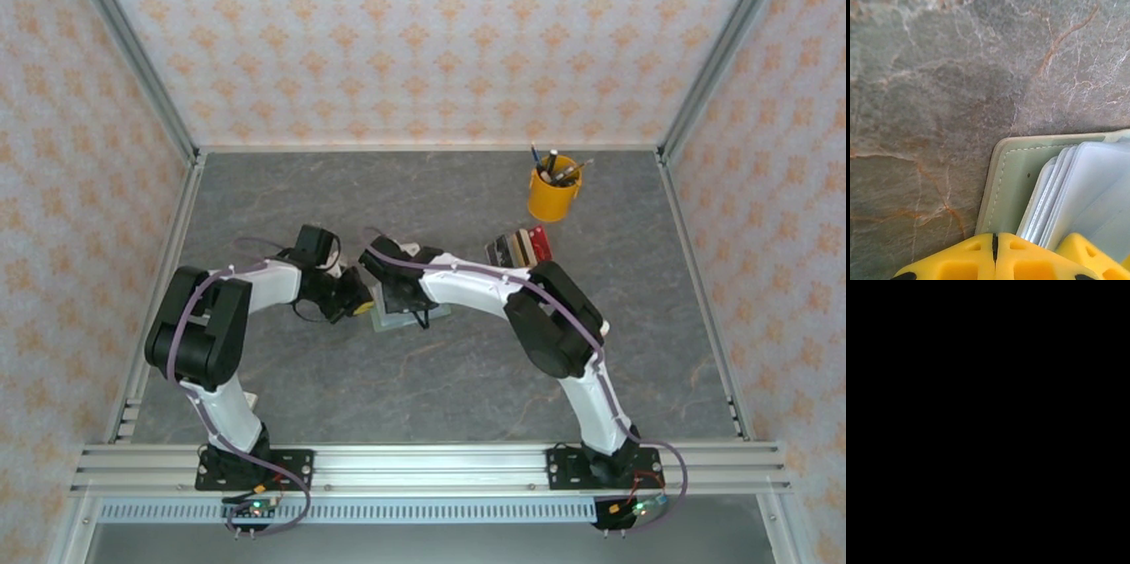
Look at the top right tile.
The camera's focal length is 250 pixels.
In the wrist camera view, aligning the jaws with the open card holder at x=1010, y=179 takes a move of 1 cm right and 3 cm up.
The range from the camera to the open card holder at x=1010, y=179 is 9 cm.
